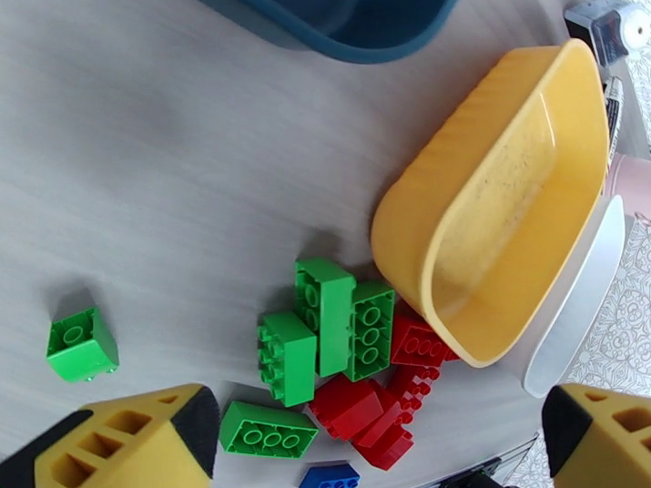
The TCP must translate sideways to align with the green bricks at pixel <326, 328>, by 25 mm to the left.
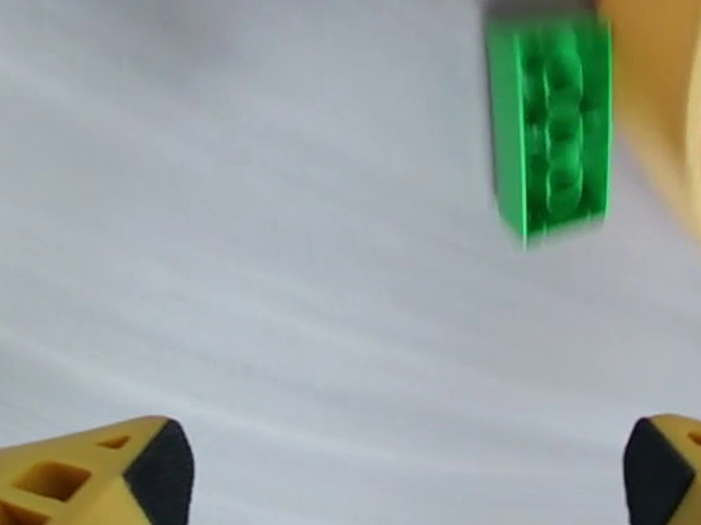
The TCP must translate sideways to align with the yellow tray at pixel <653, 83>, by 65 mm to the right.
